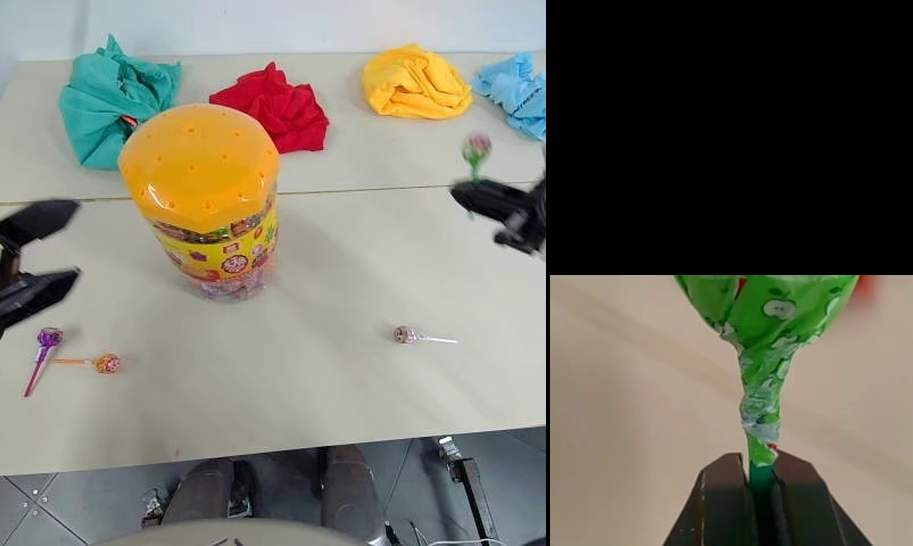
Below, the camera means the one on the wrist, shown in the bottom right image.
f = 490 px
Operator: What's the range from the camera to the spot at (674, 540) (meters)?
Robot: The depth is 0.071 meters.
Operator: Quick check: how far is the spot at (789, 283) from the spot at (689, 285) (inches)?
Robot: Close to 0.7 inches.
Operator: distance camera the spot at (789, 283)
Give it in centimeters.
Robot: The spot at (789, 283) sits about 7.8 centimeters away.
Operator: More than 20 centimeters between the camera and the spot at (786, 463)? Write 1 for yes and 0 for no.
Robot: 0
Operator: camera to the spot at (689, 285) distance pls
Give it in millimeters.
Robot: About 83 millimeters from the camera.
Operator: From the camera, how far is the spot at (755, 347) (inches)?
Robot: I'd estimate 3.3 inches.
